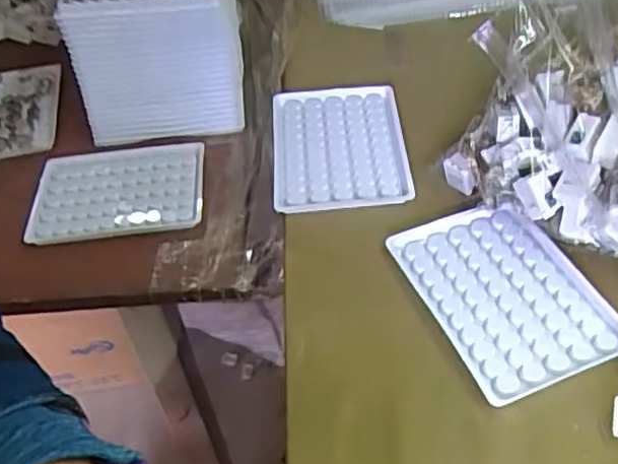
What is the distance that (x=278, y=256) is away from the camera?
1.606 feet

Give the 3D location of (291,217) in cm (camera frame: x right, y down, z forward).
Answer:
(-1.1, -0.9, 44.6)

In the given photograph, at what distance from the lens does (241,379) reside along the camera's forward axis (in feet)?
4.072

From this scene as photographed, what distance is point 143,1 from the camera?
51.8cm

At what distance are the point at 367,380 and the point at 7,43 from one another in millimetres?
568

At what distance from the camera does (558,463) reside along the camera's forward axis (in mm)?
318

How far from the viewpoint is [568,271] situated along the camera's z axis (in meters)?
0.391

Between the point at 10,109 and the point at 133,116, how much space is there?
0.453ft

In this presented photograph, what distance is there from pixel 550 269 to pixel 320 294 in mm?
139

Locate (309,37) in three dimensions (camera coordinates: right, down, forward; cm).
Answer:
(0.0, -17.7, 61.1)

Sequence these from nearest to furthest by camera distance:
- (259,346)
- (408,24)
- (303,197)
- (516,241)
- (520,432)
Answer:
1. (520,432)
2. (516,241)
3. (303,197)
4. (408,24)
5. (259,346)

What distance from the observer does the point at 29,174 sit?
0.565m

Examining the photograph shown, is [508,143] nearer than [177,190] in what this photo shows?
Yes

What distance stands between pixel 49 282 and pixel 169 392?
234mm

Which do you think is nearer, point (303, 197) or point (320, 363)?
point (320, 363)

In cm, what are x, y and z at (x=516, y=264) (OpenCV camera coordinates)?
(12.6, 2.0, 40.1)

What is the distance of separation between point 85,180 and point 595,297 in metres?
0.390

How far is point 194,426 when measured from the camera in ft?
2.438

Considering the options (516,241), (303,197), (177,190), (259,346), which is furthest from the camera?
(259,346)

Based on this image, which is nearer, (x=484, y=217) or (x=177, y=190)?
(x=484, y=217)

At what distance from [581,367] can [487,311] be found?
2.33 inches

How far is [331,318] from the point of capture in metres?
0.389

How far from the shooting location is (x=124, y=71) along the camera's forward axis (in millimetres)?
537
